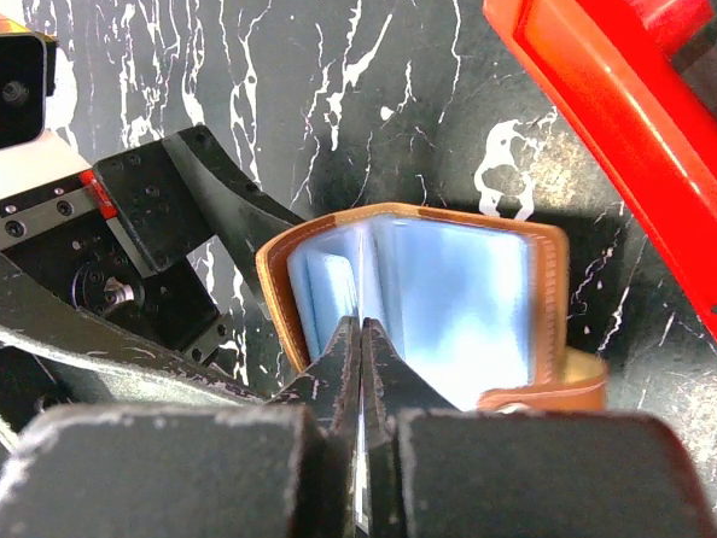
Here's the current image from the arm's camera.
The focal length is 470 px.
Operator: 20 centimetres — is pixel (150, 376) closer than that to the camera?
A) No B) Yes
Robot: B
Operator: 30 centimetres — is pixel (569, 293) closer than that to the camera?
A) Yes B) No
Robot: A
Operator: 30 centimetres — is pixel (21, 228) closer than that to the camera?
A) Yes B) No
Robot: A
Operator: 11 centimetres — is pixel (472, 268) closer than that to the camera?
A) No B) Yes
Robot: A
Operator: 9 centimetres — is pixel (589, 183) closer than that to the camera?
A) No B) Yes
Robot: A
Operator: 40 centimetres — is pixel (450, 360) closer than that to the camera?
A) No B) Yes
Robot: B
